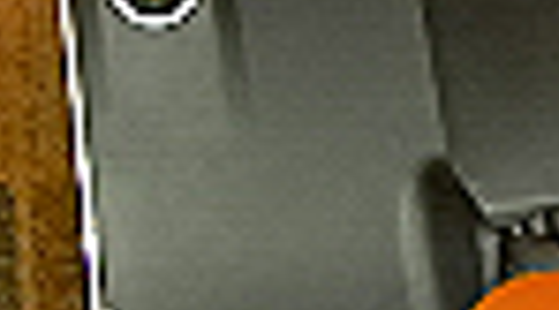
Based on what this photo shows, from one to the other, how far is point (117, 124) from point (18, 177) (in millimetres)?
312

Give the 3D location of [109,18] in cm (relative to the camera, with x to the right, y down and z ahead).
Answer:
(-9.8, -7.9, 41.8)

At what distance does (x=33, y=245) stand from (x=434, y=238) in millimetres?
428

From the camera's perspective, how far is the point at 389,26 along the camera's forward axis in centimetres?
45.3

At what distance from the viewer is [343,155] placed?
1.423 feet

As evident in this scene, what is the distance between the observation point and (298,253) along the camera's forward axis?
0.42m

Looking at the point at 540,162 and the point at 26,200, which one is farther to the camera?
the point at 26,200

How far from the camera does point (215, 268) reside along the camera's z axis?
0.41 meters

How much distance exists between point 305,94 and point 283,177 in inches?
2.19

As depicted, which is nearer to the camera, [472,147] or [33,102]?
[472,147]

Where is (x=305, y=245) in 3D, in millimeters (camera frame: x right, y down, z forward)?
(17, 56, 420)

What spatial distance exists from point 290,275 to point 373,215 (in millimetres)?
64

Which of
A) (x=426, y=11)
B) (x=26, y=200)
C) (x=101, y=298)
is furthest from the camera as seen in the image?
(x=26, y=200)

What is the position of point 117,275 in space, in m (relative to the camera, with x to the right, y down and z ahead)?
(-0.092, 0.069, 0.402)

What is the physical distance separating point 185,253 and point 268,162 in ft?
0.24

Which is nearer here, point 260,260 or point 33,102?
point 260,260

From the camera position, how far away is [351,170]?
1.419ft

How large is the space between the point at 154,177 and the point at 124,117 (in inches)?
1.57

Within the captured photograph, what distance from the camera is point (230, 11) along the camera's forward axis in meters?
0.44

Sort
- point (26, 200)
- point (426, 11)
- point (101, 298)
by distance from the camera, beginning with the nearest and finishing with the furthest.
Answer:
point (101, 298) < point (426, 11) < point (26, 200)

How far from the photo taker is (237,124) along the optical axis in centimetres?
43.0

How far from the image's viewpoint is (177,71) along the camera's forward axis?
427mm

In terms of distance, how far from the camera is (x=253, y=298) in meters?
0.41
